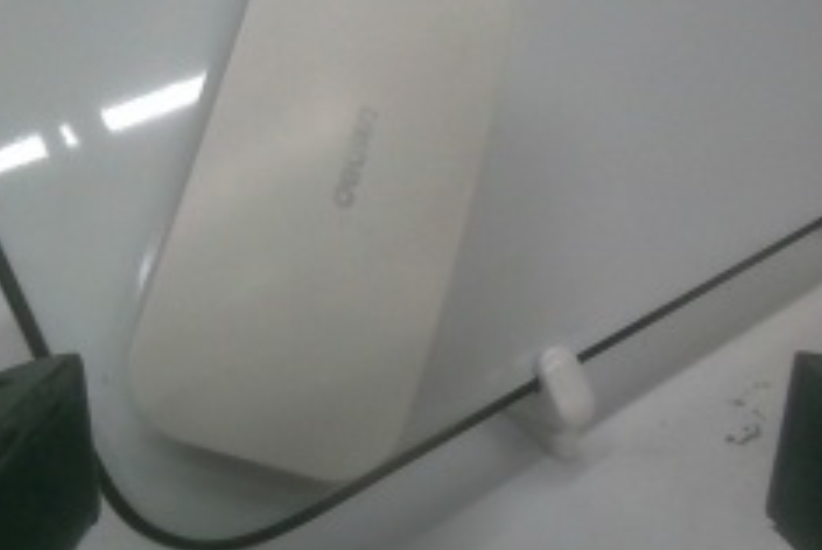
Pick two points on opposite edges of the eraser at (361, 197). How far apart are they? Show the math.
Real size ≈ 6.4 cm
Edge pixels: (198, 151), (464, 227)
Size in the image = √((464 - 198)² + (227 - 151)²) = 277 px
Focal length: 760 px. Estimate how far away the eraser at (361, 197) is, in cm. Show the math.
Distance = focal length × real size / size in the image = 760 × 6.4 / 277 = 17.6 cm
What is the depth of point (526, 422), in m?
0.22
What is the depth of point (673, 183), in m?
0.23
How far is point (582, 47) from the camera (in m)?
0.22
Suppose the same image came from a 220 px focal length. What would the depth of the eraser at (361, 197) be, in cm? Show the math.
Distance = focal length × real size / size in the image = 220 × 6.4 / 277 = 5.1 cm
